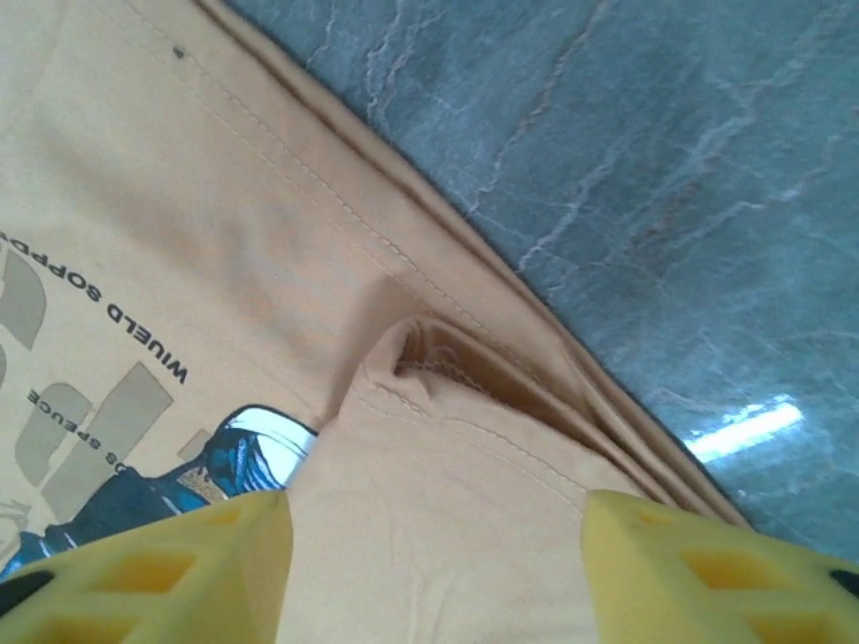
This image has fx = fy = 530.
The cloth at column 236, row 281: offset from the fingertips, in the hand frame? Answer in a sentence.
Shift 2.1 in to the left, 0.7 in up and 2.5 in forward.
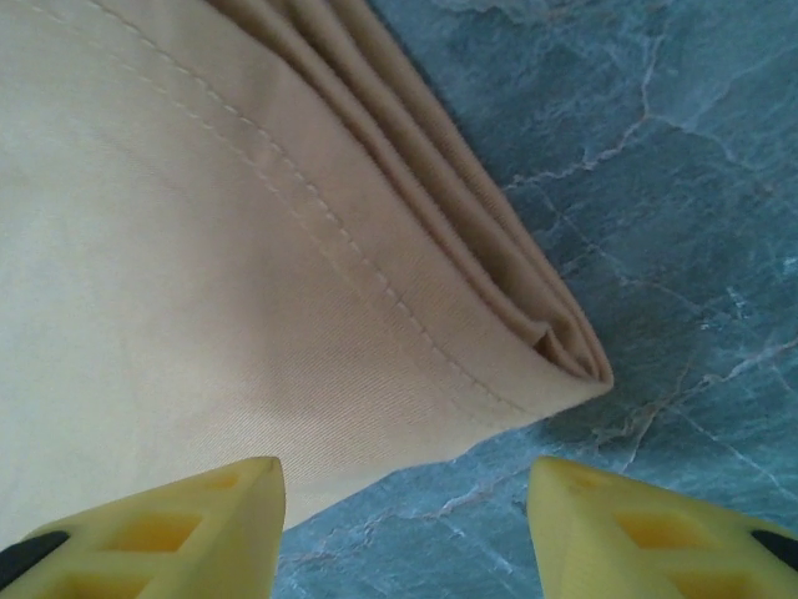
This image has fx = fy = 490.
The cloth at column 264, row 255: offset from the fingertips, in the hand frame? Answer in a sentence.
Shift 1.0 in to the left, 1.5 in up and 0.7 in forward.
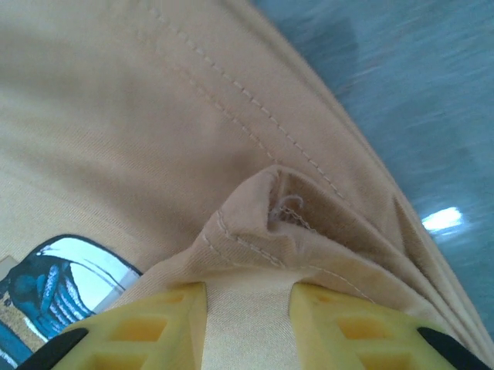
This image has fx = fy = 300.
The cloth at column 174, row 142: offset from the fingertips, in the hand frame? Answer in a sentence.
Shift 0.8 in to the left, 1.9 in up and 0.2 in forward.
